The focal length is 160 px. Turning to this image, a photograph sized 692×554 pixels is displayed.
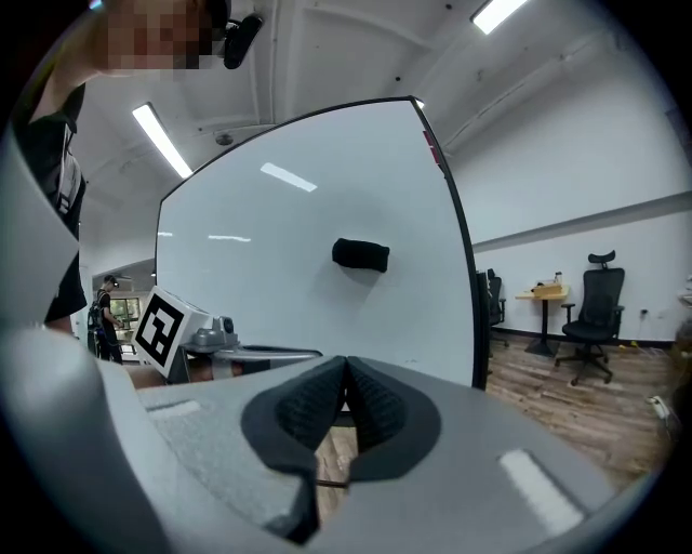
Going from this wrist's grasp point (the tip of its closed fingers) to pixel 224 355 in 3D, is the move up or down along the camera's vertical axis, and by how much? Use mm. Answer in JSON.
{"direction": "down", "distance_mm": 20}

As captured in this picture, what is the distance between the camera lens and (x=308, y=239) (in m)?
0.38

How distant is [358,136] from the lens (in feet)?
1.23

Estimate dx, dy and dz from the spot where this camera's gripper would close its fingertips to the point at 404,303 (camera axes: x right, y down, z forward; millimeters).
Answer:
(134, 11, 243)

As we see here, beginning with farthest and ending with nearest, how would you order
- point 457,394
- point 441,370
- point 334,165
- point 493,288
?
point 493,288, point 334,165, point 441,370, point 457,394

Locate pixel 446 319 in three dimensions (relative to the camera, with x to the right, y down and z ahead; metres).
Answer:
(0.225, 0.103, 0.334)

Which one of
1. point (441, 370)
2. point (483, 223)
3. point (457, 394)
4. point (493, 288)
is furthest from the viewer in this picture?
point (483, 223)

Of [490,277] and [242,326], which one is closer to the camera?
[242,326]

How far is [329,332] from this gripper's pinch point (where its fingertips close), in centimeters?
27.9

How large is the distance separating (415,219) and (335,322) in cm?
30.3

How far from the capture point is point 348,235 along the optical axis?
0.37m

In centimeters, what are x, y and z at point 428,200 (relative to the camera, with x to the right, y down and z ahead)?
(19.3, -17.6, 34.6)

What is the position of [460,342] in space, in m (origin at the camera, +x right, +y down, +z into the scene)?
(0.267, 0.161, 0.327)

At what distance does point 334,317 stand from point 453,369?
0.32 meters

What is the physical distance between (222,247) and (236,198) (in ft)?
0.52

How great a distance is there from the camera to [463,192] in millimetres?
2320

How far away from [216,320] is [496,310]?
106.37 inches

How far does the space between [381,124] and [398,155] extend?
0.13 m

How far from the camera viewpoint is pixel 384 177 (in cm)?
36.2

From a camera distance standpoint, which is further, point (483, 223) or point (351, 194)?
point (483, 223)

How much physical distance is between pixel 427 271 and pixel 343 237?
206 millimetres

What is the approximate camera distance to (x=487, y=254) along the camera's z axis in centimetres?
212.7

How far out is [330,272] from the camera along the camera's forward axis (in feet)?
1.23

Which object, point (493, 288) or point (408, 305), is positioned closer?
point (408, 305)

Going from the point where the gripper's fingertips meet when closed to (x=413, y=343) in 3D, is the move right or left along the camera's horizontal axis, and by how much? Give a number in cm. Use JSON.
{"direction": "right", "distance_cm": 15.8}

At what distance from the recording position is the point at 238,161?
1.412 ft

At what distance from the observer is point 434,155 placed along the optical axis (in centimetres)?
34.5
